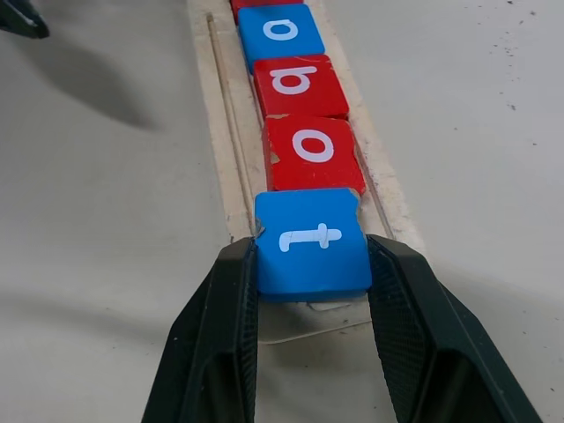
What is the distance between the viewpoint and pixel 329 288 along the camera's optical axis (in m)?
0.084

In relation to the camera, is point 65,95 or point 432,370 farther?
point 65,95

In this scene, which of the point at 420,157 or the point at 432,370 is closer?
the point at 432,370

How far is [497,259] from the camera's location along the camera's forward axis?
0.379ft

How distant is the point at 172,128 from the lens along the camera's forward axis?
132 mm

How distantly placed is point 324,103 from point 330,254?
0.061 meters

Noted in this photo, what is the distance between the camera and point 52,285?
103mm

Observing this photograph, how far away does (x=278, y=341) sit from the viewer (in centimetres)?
9.9

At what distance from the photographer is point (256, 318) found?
0.274 feet

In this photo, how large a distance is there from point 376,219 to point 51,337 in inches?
4.14

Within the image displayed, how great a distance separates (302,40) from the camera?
0.453 feet

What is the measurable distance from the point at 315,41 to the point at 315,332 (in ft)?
0.360

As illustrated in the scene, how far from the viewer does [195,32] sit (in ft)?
0.500

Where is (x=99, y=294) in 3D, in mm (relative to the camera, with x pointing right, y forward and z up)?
(-53, 103, -25)

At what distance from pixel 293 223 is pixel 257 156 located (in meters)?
0.041

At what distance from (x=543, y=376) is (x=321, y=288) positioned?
75mm

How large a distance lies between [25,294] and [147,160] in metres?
0.056

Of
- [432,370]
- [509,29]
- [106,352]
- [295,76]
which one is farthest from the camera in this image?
[509,29]

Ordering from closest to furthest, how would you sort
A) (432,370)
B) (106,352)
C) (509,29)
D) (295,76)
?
(432,370) → (106,352) → (295,76) → (509,29)

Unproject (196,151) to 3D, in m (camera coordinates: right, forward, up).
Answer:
(-0.029, 0.128, 0.022)

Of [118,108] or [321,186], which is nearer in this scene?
[321,186]

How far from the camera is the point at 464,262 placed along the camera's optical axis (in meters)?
0.114

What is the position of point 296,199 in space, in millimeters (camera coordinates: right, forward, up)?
(6, 97, 3)
